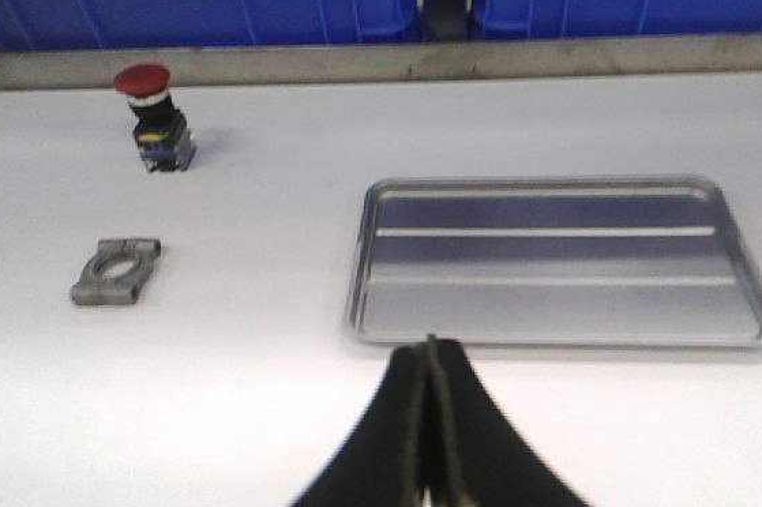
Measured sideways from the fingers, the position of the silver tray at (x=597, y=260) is 4.2 inches right.
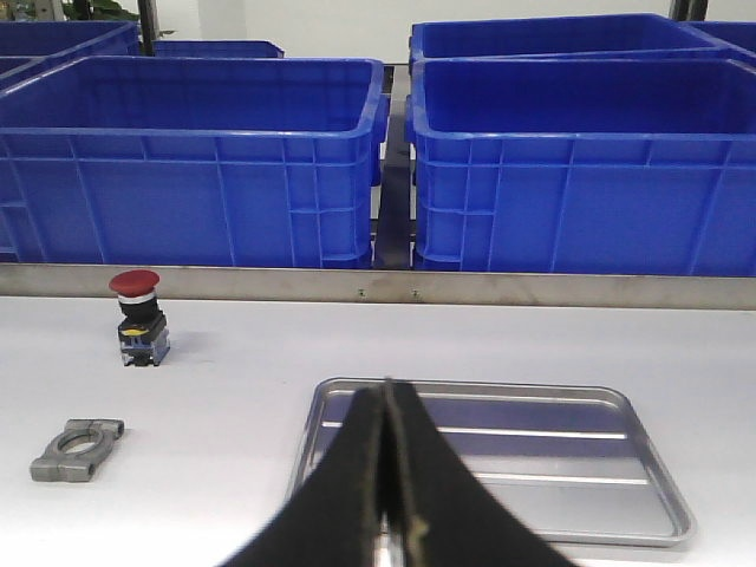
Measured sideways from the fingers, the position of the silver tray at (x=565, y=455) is 4.8 inches right.
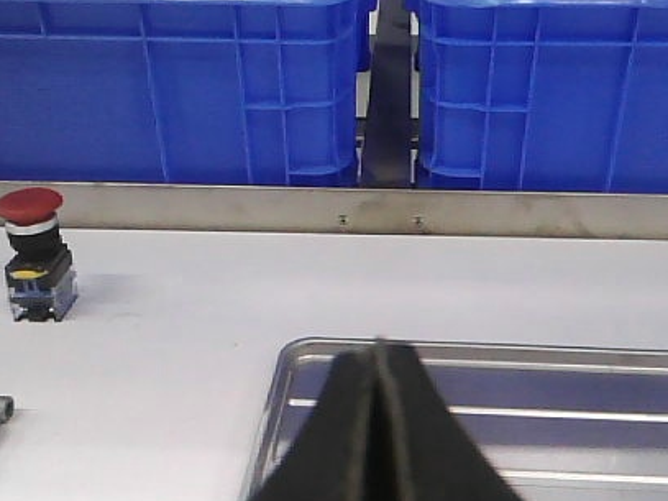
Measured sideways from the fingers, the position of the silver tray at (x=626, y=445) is 4.8 inches right.
